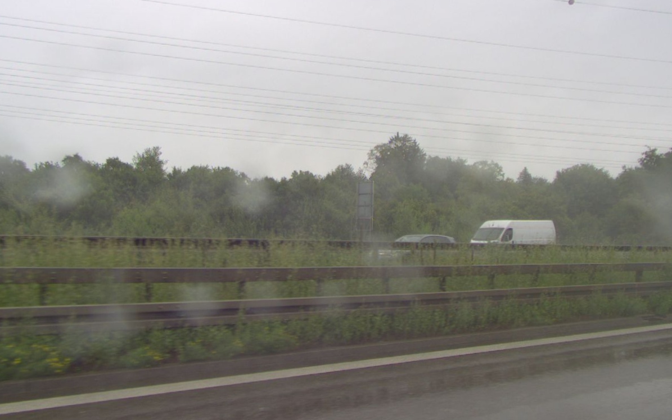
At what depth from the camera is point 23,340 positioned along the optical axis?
544 centimetres

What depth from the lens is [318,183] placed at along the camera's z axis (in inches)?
2447

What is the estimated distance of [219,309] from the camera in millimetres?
6990

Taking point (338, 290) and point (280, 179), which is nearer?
point (338, 290)

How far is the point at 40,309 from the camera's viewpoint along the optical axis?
18.5ft

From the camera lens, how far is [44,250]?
7398 mm

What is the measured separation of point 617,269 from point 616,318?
113cm

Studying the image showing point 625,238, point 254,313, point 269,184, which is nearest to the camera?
point 254,313

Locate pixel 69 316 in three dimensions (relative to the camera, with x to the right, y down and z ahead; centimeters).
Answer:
(-296, 113, 579)

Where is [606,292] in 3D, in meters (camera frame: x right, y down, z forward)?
(5.62, 1.70, 12.40)

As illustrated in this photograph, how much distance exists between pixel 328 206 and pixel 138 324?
57656 millimetres

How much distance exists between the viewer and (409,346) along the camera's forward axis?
8777 mm

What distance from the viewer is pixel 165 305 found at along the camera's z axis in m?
6.50

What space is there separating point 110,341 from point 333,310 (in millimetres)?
3167

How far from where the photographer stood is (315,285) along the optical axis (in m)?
8.18

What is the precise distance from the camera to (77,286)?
625 centimetres

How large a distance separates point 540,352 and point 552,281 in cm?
136

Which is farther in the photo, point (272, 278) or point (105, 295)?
point (272, 278)

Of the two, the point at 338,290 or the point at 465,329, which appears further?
the point at 465,329

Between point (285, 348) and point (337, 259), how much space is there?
10.4 feet

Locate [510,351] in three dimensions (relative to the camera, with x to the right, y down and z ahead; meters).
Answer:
(3.10, 2.46, 10.36)

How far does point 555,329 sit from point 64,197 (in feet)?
191

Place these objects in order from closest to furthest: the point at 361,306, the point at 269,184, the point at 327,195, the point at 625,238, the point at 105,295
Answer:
the point at 105,295, the point at 361,306, the point at 625,238, the point at 269,184, the point at 327,195
